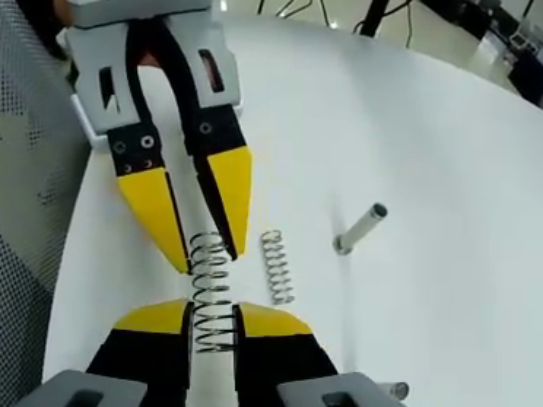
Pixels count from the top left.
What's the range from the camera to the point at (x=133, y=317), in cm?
That's 8.9 cm.
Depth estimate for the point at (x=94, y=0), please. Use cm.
The camera is 10.0 cm from the point at (x=94, y=0).
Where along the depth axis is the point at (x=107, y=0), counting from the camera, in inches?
About 4.1 in.
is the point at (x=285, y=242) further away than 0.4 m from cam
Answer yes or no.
no
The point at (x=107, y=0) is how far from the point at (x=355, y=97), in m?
Somewhere around 0.310 m.
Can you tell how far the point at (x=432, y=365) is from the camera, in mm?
Approximately 208 mm.
